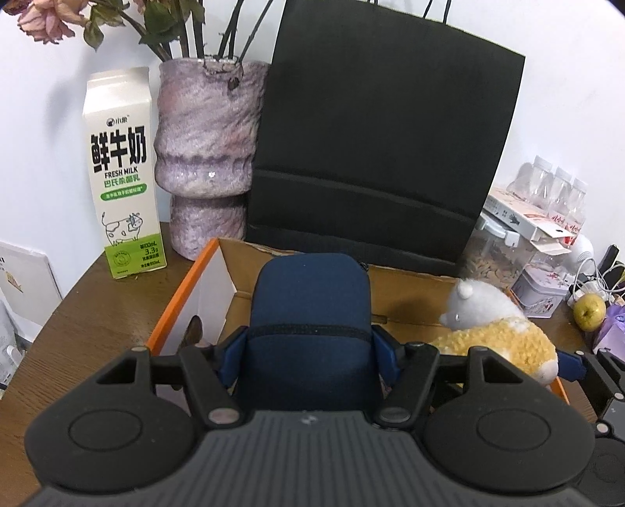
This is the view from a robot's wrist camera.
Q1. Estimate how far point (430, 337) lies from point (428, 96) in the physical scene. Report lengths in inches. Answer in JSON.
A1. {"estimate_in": 10.1}

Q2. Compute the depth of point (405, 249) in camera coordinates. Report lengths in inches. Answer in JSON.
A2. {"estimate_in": 12.9}

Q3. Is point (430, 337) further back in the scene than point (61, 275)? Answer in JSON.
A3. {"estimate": false}

